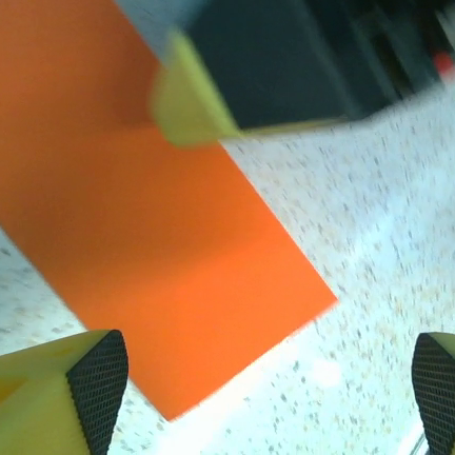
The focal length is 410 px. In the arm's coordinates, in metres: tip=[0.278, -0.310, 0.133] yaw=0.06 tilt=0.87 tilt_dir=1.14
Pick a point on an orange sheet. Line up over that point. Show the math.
Orange sheet: at (152, 236)
Going straight down, the gripper lands at: (148, 331)
Offset right in the image ≈ -0.003 m
Offset up in the image ≈ 0.043 m
Image right, in the arm's axes = (cos(yaw), sin(yaw)) = (cos(0.06), sin(0.06)) = (0.998, 0.060)
Image up, in the arm's axes = (-sin(yaw), cos(yaw)) = (-0.060, 0.998)
Move = offset right * image right + offset up * image up = -0.003 * (0.998, 0.060) + 0.043 * (-0.060, 0.998) = (-0.006, 0.043) m
New position = tip + move = (0.278, -0.310) + (-0.006, 0.043) = (0.272, -0.267) m
Length of the move = sqrt((-0.006)^2 + 0.043^2) = 0.043 m
Already lined up (within 0.02 m)? 0.043 >= 0.02, so no
